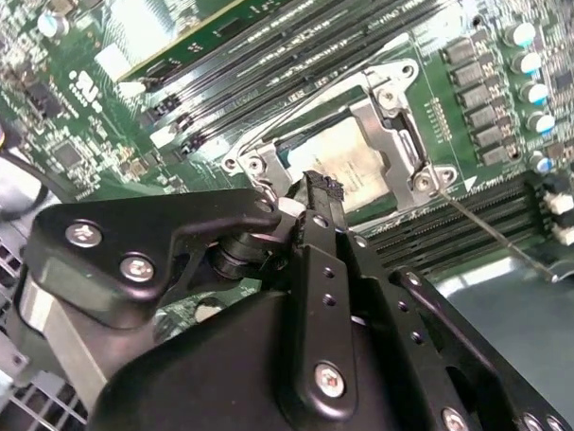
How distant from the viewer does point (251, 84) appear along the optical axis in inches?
6.71

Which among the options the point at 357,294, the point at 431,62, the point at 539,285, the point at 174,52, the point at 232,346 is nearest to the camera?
the point at 232,346

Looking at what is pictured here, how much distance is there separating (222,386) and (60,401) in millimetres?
225

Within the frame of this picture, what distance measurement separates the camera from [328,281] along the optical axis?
3.49 inches

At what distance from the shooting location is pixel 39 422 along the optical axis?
210 millimetres

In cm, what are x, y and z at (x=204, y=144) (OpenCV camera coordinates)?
(-4.1, -3.5, 18.7)

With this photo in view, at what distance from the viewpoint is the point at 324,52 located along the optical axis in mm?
162

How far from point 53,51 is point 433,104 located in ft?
0.577

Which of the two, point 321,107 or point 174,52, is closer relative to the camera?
point 174,52

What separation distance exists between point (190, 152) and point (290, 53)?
63 mm

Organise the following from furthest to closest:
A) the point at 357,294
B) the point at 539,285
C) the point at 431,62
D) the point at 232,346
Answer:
the point at 539,285
the point at 431,62
the point at 357,294
the point at 232,346

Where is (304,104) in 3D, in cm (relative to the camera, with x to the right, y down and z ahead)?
(0.8, -5.1, 17.4)

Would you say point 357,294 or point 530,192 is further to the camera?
point 530,192

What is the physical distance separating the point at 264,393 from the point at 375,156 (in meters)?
0.137

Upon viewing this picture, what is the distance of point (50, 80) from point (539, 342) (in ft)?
0.844

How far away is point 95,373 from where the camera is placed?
6.0 cm

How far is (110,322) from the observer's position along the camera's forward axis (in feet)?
0.216

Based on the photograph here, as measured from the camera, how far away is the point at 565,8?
14.9 centimetres

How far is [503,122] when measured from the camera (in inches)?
6.77

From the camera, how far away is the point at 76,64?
173 mm

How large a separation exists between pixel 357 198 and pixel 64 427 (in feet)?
0.714

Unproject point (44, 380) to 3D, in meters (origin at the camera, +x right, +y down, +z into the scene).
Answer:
(-0.144, 0.098, 0.221)

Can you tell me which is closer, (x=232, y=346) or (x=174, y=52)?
(x=232, y=346)
